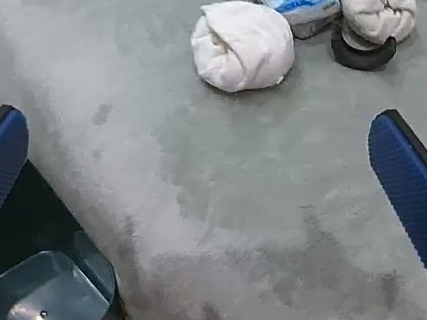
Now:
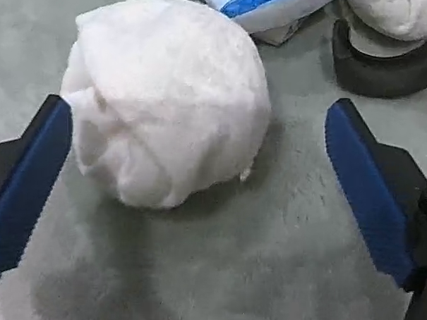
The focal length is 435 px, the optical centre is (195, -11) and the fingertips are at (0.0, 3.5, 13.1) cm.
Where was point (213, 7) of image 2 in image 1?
[270, 7]
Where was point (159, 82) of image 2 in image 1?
[243, 28]
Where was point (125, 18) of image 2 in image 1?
[227, 7]
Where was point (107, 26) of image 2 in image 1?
[218, 9]
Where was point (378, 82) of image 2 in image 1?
[357, 62]
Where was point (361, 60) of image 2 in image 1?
[349, 50]
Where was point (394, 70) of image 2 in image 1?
[367, 56]
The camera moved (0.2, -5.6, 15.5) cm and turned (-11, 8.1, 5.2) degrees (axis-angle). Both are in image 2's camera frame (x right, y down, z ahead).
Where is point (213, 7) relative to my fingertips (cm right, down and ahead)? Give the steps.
Same point in image 1: (270, 7)
Lens distortion: small
Without the rotation = (270, 7) rotated by (11, -8.1, -5.2) degrees = (206, -81)
Shift in y = -81 − 7 = -88 px
Pixels from centre = -81 − (-11) = -70 px
Depth = (focal length × move down − pixels from centre × move ahead) ÷ shift = (435 × (-5.6) − (-70) × 15.5) ÷ (-88) = (-2436 − (-1085)) ÷ (-88) = -1351 ÷ (-88) = 15.4 cm
Right of the camera = (x − centre x) × depth ÷ focal length = (213 − 195) × 15.4 ÷ 435 = 0.6 cm
Down from the camera = (y − centre y) × depth ÷ focal length = (7 − (-11)) × 15.4 ÷ 435 = 0.6 cm
From the fingertips = (right, down, depth) − fingertips = (0.6, 0.6, 15.4) − (0.0, 3.5, 13.1) = (0.6, -2.9, 2.3) cm
Is that point where the fingertips would close? no
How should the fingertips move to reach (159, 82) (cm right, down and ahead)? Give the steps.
Same point in image 1: (243, 28)
Lens distortion: small
Without the rotation = (243, 28) rotated by (11, -8.1, -5.2) degrees = (181, -57)
Shift in y = -57 − 82 = -139 px
Pixels from centre = -57 − (-11) = -46 px
Depth = (focal length × move down − pixels from centre × move ahead) ÷ shift = (435 × (-5.6) − (-46) × 15.5) ÷ (-139) = (-2436 − (-713)) ÷ (-139) = -1723 ÷ (-139) = 12.4 cm
Right of the camera = (x − centre x) × depth ÷ focal length = (159 − 195) × 12.4 ÷ 435 = -1.0 cm
Down from the camera = (y − centre y) × depth ÷ focal length = (82 − (-11)) × 12.4 ÷ 435 = 2.7 cm
From the fingertips = (right, down, depth) − fingertips = (-1.0, 2.7, 12.4) − (0.0, 3.5, 13.1) = (-1.0, -0.8, -0.7) cm
Is that point where the fingertips would close? yes
